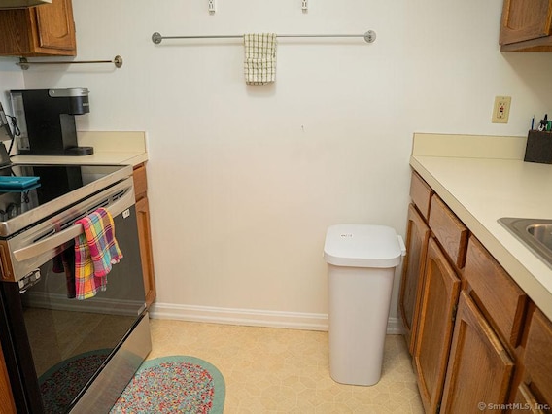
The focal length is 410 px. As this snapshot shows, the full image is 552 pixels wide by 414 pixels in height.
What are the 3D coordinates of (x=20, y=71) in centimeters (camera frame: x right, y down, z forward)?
(-133, -70, 212)

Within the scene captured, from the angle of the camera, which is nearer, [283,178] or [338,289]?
[338,289]

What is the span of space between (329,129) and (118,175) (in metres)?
1.01

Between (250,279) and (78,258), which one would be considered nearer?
(78,258)

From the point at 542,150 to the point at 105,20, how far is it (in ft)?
6.99

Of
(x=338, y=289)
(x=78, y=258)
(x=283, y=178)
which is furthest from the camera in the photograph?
(x=283, y=178)

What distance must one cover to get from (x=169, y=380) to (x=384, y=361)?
1.03 m

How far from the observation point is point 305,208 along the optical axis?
214cm

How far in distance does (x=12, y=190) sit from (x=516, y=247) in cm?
154

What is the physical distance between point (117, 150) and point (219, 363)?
121 centimetres

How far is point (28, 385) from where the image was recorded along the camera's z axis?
125 cm

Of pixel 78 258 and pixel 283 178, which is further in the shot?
pixel 283 178

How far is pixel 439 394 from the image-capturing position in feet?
4.53

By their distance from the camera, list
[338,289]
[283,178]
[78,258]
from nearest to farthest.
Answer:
[78,258] < [338,289] < [283,178]

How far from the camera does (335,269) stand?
1740 mm

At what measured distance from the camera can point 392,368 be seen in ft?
6.48

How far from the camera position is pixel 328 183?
2.09 metres

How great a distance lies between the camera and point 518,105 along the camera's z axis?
6.24 ft

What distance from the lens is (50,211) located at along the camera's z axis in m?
1.27

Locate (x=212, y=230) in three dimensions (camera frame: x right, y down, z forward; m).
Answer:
(-0.35, 0.13, 2.23)

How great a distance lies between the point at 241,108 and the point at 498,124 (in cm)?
121

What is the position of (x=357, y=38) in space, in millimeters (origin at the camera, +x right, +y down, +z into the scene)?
(373, -776, 1902)

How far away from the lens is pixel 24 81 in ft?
7.02
